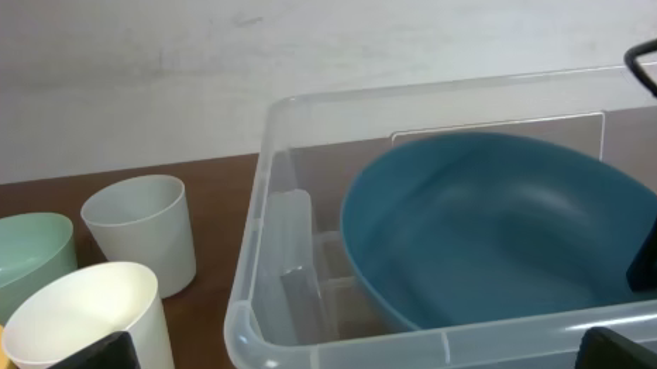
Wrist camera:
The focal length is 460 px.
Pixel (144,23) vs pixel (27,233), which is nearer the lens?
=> Pixel (27,233) is in front.
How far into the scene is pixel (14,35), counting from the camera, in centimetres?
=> Estimated at 56.7 centimetres.
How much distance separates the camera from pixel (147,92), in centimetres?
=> Approximately 60.2 centimetres.
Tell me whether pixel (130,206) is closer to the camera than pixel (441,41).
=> yes
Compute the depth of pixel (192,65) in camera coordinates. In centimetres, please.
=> The camera is 58.8 centimetres from pixel (192,65).
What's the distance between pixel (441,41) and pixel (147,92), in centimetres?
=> Looks like 38.3 centimetres.
